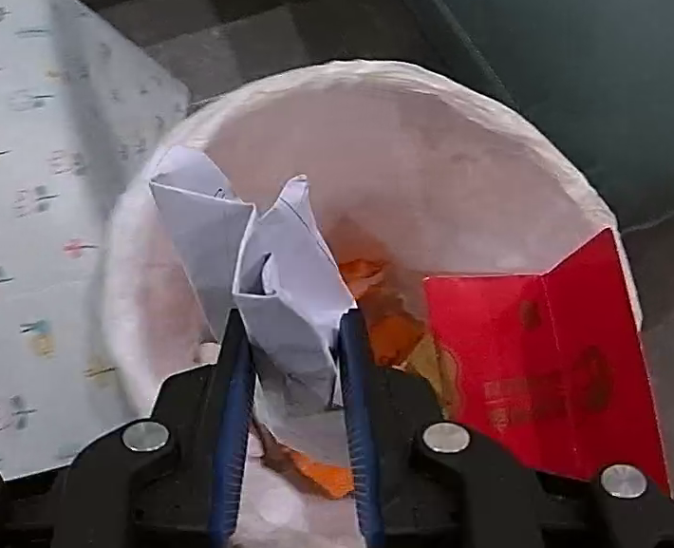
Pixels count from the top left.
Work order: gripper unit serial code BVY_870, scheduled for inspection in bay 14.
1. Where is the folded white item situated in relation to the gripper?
It is held between the two jaws of the gripper.
2. closer to camera: the spot at pixel <667, 277> or the crumpled white paper at <285, 279>? Tell me briefly.
Should be the crumpled white paper at <285, 279>.
3. Is distance camera to the white bag at <533, 143> smaller than 20 centimeters?
No
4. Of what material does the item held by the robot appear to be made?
Folded paper
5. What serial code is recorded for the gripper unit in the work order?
The recorded serial code is BVY_870.
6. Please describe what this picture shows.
A black and blue gripper holds a piece of folded white paper above a round, white-lined bin that contains a red folded card and orange scraps.
